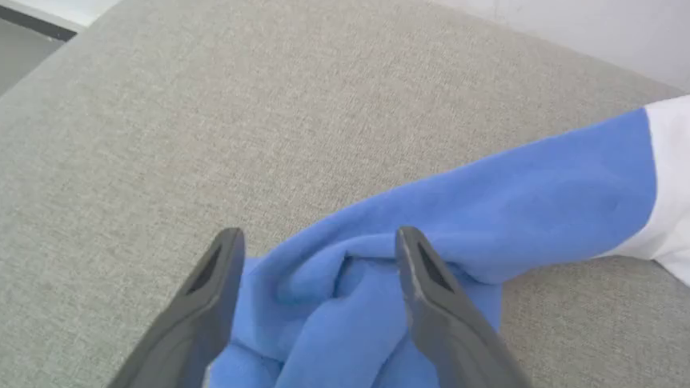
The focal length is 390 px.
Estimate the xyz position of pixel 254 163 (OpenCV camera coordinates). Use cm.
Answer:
(-5.2, -1.7, 22.3)

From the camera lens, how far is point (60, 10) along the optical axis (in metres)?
0.687

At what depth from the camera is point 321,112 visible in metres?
0.244

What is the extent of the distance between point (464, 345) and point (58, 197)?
217 mm

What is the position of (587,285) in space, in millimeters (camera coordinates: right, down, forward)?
(123, 46, 202)

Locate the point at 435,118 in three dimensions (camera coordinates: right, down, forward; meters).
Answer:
(0.056, -0.047, 0.246)

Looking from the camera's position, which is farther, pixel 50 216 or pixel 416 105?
pixel 416 105

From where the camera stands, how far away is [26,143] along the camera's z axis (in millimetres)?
216

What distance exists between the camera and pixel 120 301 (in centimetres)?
17.6

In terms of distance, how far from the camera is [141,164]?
216 mm

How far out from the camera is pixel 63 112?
233 mm

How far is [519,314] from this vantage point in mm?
189

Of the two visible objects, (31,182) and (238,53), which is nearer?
(31,182)

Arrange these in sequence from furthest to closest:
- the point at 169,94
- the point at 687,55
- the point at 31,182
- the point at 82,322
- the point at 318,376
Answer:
1. the point at 687,55
2. the point at 169,94
3. the point at 31,182
4. the point at 82,322
5. the point at 318,376

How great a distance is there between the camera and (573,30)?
430 mm

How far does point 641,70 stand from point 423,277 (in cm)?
49.4

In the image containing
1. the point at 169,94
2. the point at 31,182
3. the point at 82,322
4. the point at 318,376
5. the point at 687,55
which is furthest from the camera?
the point at 687,55

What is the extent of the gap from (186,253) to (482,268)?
0.135 meters

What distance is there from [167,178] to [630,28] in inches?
18.56

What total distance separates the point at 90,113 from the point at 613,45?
0.502 meters

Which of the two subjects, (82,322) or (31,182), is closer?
(82,322)

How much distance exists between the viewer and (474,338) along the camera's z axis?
7.1cm

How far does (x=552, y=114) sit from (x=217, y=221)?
0.218 m
